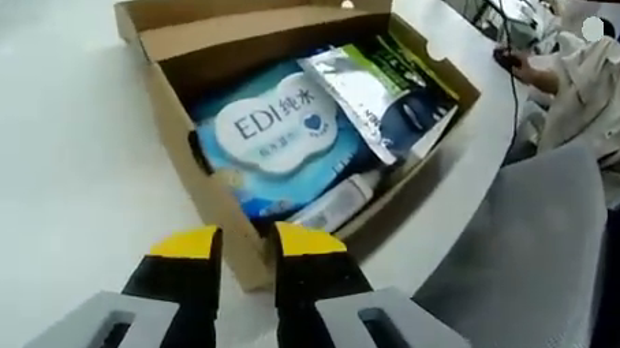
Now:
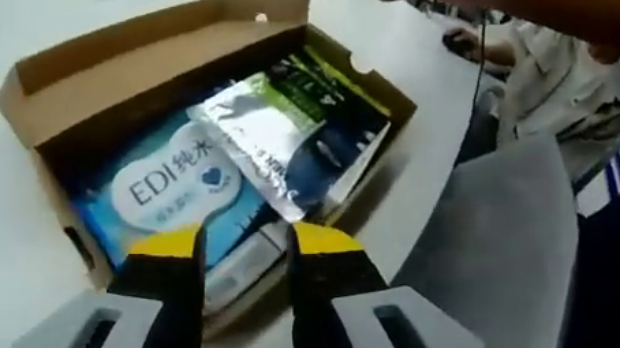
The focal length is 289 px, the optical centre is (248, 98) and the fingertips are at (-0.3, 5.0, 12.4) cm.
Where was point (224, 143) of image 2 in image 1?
[329, 92]
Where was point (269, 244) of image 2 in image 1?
[357, 192]
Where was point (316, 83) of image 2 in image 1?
[399, 61]
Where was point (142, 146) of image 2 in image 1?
[250, 87]
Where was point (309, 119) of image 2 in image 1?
[396, 86]
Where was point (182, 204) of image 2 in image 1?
[285, 142]
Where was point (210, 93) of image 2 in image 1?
[314, 52]
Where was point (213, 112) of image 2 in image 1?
[318, 66]
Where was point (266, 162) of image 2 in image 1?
[364, 113]
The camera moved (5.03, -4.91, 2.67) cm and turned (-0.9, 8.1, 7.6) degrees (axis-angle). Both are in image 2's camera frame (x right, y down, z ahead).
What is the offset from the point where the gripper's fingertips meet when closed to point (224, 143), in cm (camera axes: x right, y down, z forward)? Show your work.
Same point in image 1: (329, 92)
Lens distortion: small
Corrected for the turn = (329, 92) rotated by (0.9, -8.1, -7.6) degrees = (285, 80)
Shift in y = 80 - 143 = -63 px
Pixels from centre = 80 - 98 = -18 px
Depth = (focal length * move down - pixels from centre * move ahead) / shift = (289 * (-4.91) - (-18) * 2.67) / (-63) = (-1418.99 - (-48.06)) / (-63) = -1370.93 / (-63) = 21.8 cm
Right of the camera = (x - centre x) * depth / focal length = (224 - 248) * 21.8 / 289 = -1.8 cm
Down from the camera = (y - centre y) * depth / focal length = (143 - 98) * 21.8 / 289 = 3.4 cm
Offset = (right, down, depth) - fingertips = (-1.8, 3.4, 21.8) - (-0.3, 5.0, 12.4) = (-1.5, -1.6, 9.4) cm
Between the fingers? no
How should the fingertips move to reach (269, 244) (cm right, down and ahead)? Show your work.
Same point in image 1: (357, 192)
Lens distortion: too large to triangulate
Estimated depth ~ 19.7 cm
Right of the camera ~ 1.6 cm
Down from the camera ~ 11.0 cm
Offset = (right, down, depth) - fingertips = (1.6, 11.0, 19.7) - (-0.3, 5.0, 12.4) = (1.9, 6.0, 7.3) cm
Between the fingers? no
